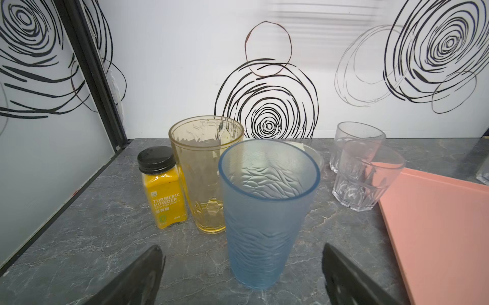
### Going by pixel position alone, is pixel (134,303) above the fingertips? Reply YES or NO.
NO.

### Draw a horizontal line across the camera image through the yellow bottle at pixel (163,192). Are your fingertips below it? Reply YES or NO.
YES.

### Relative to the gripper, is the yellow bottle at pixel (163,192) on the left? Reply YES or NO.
YES.

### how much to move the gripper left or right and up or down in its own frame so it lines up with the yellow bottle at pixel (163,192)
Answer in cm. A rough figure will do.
10 cm to the left / 5 cm down.

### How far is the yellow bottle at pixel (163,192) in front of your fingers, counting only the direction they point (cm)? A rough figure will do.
11 cm.

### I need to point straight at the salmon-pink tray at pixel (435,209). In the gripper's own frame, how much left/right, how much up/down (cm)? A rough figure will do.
34 cm to the right / 12 cm down.

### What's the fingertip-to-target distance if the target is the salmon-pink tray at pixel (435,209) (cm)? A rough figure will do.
39 cm.

